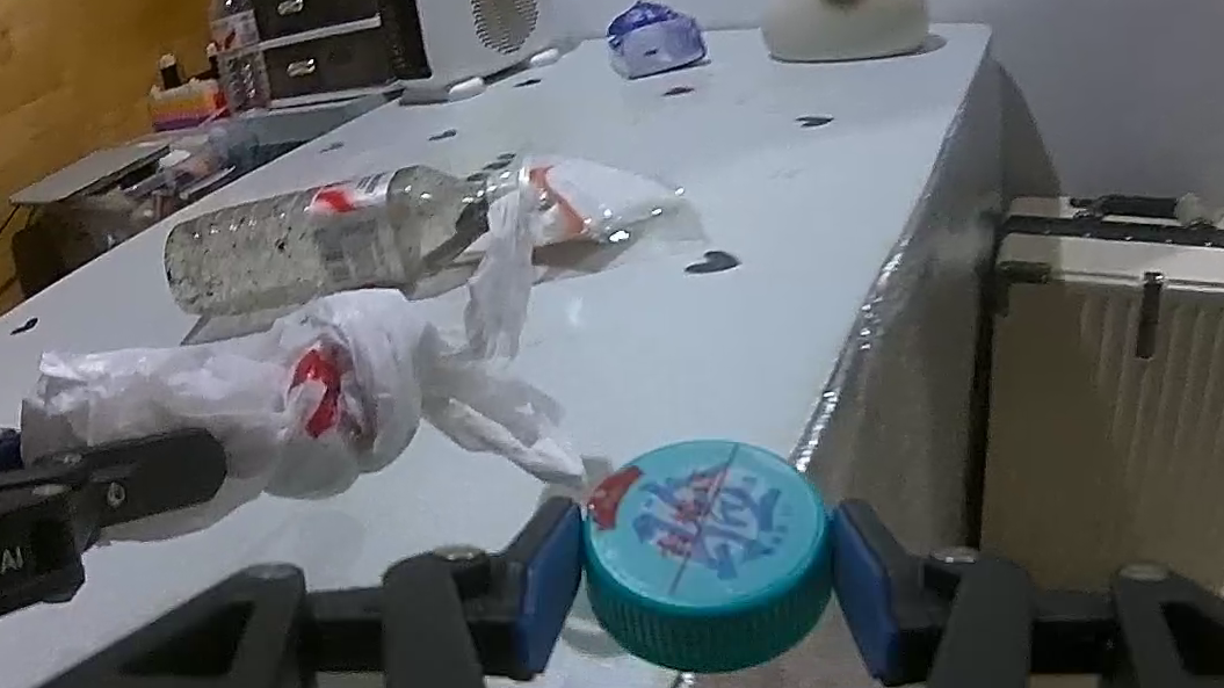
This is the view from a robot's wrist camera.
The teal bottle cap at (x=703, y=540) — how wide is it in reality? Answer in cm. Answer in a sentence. For the teal bottle cap at (x=703, y=540), the width is 3.5 cm.
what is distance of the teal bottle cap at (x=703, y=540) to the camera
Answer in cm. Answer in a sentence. The teal bottle cap at (x=703, y=540) sits 12.4 cm from the camera.
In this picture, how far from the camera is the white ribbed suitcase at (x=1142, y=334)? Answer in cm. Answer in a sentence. In camera coordinates, the white ribbed suitcase at (x=1142, y=334) has a depth of 82.5 cm.
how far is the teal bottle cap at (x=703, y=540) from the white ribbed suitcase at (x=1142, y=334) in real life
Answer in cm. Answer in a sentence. Taking depth into account, the white ribbed suitcase at (x=1142, y=334) and the teal bottle cap at (x=703, y=540) are 83.2 cm apart.
